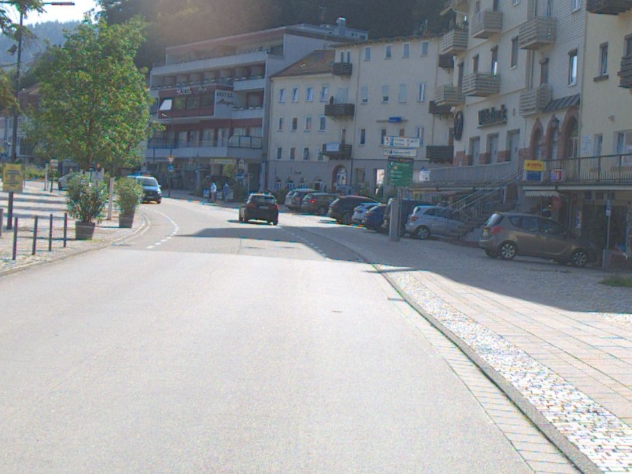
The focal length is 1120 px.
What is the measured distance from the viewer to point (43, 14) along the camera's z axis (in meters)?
28.6

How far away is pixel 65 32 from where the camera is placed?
39891 mm

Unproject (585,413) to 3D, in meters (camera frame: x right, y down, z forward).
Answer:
(2.14, 1.33, 8.84)

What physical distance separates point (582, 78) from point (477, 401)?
41626mm

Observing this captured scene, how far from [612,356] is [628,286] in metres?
13.9

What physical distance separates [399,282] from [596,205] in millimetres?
23811

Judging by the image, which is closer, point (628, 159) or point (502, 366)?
point (502, 366)

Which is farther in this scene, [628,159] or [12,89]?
[628,159]

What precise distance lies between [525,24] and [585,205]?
11594 mm

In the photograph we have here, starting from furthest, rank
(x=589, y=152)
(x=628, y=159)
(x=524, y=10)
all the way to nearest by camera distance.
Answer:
1. (x=524, y=10)
2. (x=589, y=152)
3. (x=628, y=159)

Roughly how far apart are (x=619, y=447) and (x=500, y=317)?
1004 cm

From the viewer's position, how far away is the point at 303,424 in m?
8.17

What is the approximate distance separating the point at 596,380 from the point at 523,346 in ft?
9.12

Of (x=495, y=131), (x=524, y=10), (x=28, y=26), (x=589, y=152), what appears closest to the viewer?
(x=28, y=26)

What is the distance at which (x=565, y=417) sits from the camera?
8.74m

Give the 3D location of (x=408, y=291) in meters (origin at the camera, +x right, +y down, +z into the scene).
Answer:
(1.91, 1.06, 23.08)

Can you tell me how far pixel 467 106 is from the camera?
6902 centimetres

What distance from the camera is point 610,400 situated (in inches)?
375

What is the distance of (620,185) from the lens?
3781cm

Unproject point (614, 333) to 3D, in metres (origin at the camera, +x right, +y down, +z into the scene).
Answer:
(4.04, 1.25, 15.06)

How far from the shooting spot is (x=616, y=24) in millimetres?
45294

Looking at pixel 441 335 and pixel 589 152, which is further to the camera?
pixel 589 152

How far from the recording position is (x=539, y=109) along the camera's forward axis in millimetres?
53862
